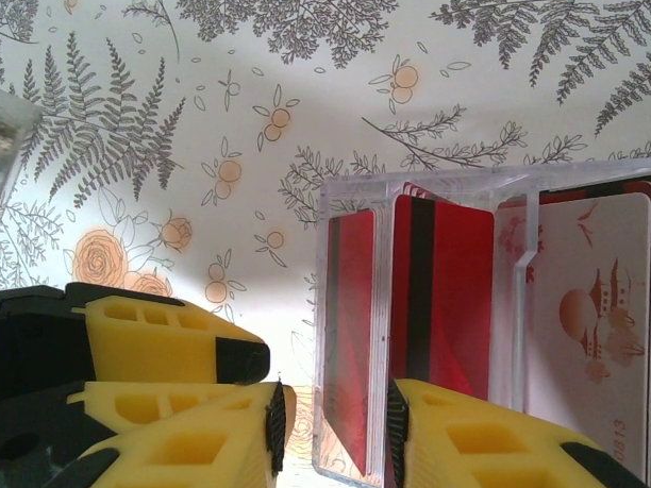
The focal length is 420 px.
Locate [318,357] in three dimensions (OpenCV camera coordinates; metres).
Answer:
(-0.003, 0.052, 0.192)

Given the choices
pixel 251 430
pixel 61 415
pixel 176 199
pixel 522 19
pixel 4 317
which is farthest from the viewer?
pixel 176 199

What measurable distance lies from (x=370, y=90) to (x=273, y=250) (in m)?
0.086

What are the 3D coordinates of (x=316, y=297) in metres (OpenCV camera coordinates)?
(-0.004, 0.025, 0.193)

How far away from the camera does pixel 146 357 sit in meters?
0.132

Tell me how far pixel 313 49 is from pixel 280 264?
0.103 metres

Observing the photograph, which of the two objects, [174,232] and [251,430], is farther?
[174,232]

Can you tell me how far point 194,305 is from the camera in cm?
15.8

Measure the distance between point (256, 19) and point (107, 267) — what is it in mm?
157

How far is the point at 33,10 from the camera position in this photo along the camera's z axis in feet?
0.852

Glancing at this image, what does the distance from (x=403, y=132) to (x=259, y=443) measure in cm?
14.7

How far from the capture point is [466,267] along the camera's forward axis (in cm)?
13.2

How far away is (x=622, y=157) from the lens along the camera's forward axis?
15.2 cm

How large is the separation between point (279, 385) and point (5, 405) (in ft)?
0.193

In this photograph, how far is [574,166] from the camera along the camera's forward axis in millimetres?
157

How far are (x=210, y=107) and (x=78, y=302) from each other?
12.4 cm

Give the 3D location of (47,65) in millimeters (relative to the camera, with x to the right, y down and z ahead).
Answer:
(-172, -110, 255)

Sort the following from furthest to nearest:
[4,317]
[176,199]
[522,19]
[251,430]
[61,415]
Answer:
[176,199] > [522,19] > [4,317] > [61,415] > [251,430]

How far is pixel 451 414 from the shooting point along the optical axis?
0.235ft

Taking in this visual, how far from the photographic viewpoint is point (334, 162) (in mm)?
191

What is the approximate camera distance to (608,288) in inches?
3.80

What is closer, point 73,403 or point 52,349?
point 73,403
